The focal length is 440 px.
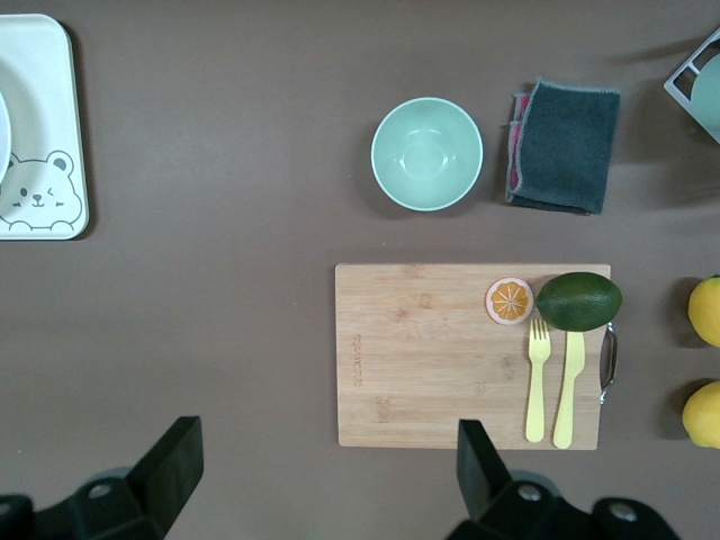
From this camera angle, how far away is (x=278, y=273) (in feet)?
1.83

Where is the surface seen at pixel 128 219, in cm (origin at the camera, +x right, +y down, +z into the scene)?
(-30.3, -6.7, 56.0)

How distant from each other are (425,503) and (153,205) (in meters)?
0.53

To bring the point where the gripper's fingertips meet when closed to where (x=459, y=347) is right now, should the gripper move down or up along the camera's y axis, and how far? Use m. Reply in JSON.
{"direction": "down", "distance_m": 0.034}

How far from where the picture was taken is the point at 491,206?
52.9 centimetres

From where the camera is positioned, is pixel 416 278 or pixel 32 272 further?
pixel 32 272

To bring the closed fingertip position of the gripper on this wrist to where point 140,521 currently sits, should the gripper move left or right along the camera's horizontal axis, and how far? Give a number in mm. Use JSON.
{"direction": "left", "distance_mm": 36}

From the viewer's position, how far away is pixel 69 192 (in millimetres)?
555

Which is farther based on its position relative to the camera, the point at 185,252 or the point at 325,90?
the point at 185,252

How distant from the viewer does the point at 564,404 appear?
538 millimetres

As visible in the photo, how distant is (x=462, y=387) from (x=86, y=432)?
20.57 inches

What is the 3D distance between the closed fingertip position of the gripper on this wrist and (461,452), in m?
0.05

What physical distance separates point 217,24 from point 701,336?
0.71 meters

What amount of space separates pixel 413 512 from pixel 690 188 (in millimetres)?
538

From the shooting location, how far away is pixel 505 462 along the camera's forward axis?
1.864ft

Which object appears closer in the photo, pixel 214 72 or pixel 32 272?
pixel 214 72

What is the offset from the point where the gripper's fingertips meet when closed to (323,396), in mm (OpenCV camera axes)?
(-41, 105, 410)

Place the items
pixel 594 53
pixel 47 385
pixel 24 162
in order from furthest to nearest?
pixel 47 385 > pixel 24 162 > pixel 594 53

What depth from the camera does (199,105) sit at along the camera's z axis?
535mm

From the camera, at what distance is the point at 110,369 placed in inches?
23.19

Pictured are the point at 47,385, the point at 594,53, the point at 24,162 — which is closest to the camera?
the point at 594,53

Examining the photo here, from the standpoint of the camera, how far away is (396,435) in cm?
56.2

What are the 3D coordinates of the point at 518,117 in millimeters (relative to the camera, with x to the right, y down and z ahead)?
(180, -179, 502)

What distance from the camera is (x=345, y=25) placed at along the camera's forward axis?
0.51 metres

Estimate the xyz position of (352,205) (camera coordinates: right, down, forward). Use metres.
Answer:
(-0.013, -0.082, 0.539)

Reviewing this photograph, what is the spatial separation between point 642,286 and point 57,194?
0.75 meters

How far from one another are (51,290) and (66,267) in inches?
1.61
